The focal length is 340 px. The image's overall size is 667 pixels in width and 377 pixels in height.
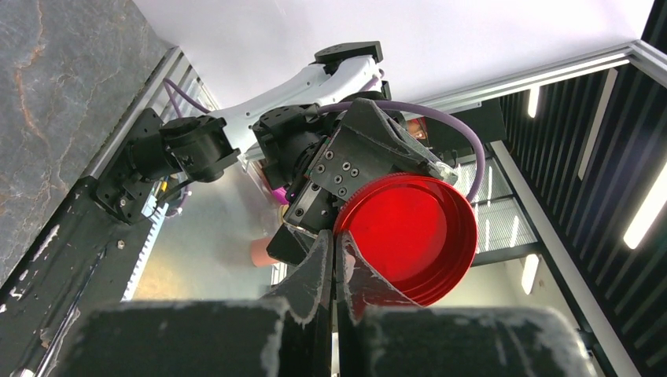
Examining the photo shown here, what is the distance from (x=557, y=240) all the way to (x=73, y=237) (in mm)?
4081

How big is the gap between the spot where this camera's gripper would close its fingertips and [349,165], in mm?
80

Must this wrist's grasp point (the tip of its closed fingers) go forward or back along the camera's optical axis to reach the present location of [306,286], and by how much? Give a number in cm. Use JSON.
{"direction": "back", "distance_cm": 6.8}

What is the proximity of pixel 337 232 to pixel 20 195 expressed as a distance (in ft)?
1.246

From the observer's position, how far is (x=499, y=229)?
383.2 centimetres

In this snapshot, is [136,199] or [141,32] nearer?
[136,199]

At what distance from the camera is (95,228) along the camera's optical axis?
41.0cm

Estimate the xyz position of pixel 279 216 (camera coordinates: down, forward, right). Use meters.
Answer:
(0.075, 0.948, -0.165)

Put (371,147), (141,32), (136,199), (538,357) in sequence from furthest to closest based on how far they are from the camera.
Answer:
(141,32) > (136,199) > (371,147) > (538,357)

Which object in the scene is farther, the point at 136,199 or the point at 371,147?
the point at 136,199

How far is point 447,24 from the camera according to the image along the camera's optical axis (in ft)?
2.242

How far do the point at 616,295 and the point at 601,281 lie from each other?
16.9 cm

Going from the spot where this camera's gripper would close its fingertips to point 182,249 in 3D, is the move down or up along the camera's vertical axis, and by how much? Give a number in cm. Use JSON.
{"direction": "down", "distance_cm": 8.1}

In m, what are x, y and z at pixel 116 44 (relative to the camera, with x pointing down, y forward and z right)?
(-0.224, 0.518, -0.343)

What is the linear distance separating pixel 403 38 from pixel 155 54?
0.478m

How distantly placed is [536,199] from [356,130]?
4193 mm

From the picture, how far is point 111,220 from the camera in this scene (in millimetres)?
434

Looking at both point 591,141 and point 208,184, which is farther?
point 591,141

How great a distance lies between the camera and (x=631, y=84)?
7.859 feet

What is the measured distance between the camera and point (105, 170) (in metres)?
0.439

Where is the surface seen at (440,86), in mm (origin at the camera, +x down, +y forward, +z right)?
(-240, 784, 236)

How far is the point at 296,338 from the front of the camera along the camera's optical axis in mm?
42

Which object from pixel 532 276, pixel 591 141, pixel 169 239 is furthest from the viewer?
pixel 532 276

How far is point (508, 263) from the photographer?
12.566ft

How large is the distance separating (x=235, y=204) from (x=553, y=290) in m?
3.760

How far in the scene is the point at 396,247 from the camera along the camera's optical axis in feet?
0.501

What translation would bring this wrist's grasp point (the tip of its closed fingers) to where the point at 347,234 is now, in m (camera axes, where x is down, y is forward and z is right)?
(-0.002, -0.020, 0.005)
